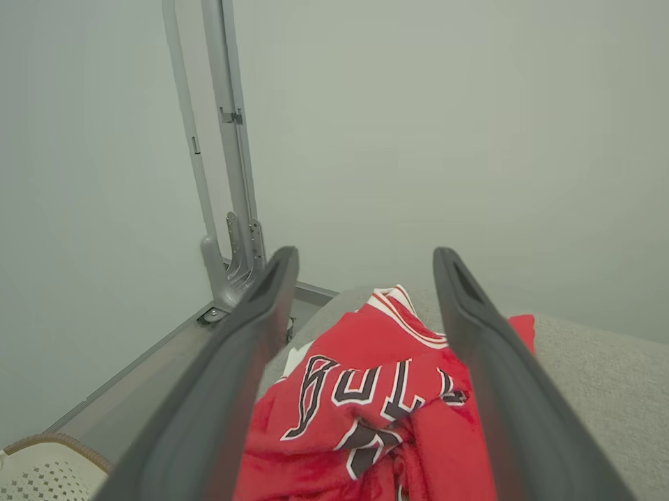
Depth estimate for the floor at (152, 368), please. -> ~75.7 centimeters.
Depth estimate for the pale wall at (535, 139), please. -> ~53.7 centimeters.
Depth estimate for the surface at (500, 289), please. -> ~68.2 centimeters.
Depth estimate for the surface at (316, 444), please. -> ~19.9 centimeters.
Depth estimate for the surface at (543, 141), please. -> ~53.3 centimeters.
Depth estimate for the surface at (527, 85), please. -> ~50.9 centimeters.
